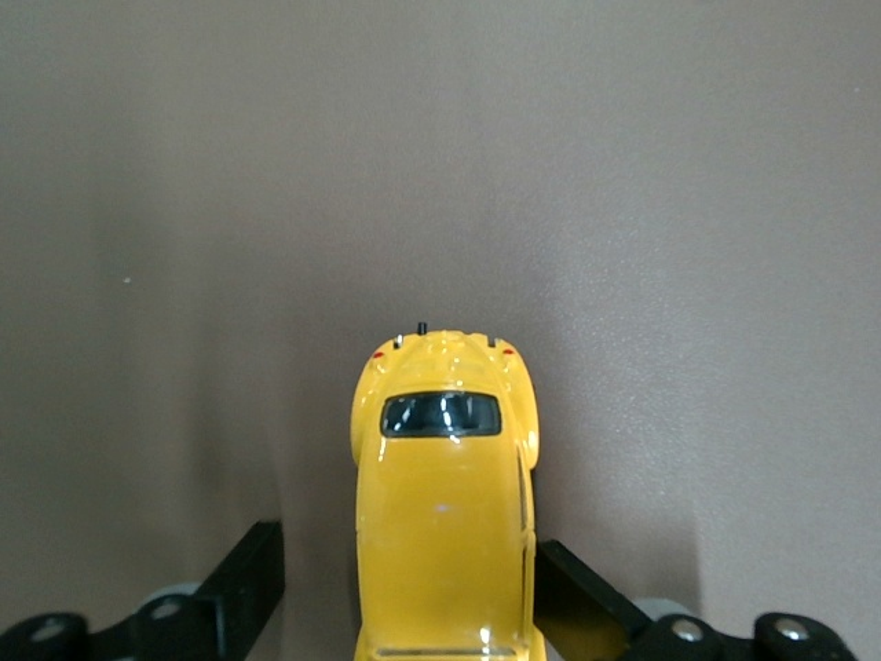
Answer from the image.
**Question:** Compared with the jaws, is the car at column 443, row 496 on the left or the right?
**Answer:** Right

